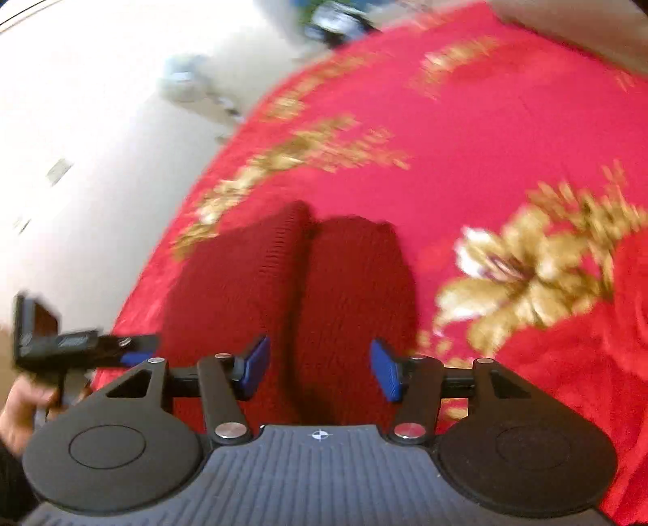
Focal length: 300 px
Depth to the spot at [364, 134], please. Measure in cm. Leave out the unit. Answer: 48.0
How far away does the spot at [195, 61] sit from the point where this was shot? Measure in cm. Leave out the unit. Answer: 150.2
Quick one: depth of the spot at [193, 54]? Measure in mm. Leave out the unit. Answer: 1458
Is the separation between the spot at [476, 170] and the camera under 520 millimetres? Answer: Yes.
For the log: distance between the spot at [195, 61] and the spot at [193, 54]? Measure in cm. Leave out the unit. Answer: 5.6
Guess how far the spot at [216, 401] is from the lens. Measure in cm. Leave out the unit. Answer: 6.8
